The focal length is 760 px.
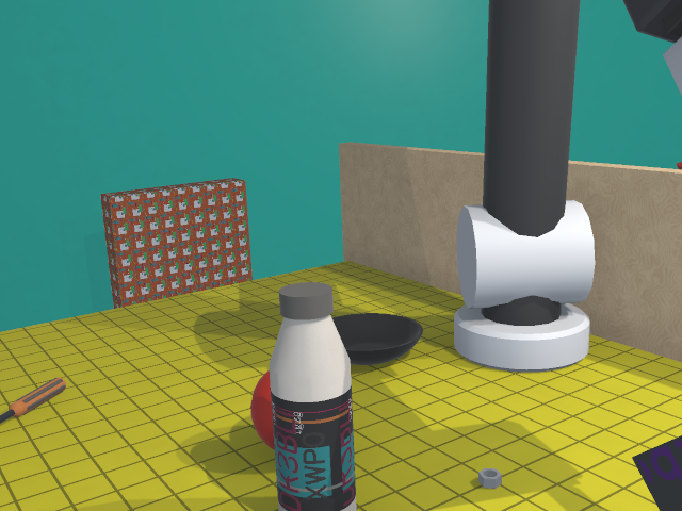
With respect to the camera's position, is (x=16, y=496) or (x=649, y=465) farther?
(x=16, y=496)

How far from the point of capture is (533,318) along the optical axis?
67.0 cm

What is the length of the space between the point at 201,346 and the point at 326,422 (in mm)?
363

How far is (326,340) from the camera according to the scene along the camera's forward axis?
417 millimetres

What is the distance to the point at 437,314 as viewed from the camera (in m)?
0.825

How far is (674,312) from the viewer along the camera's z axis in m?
0.664

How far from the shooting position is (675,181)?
0.643 metres

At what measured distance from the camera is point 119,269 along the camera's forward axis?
2.685 meters

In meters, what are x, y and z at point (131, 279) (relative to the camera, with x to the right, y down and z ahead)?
(-0.751, 0.086, 2.716)

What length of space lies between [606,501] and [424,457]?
121 millimetres

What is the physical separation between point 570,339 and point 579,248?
0.259ft

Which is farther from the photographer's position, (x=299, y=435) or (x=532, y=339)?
(x=532, y=339)

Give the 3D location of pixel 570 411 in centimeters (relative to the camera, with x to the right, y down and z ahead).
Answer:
(17.6, 12.0, 58.1)

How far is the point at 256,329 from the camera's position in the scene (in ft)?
2.630

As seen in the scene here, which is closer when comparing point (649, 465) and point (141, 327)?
point (649, 465)

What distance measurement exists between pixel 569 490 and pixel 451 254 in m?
0.447

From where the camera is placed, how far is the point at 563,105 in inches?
24.25
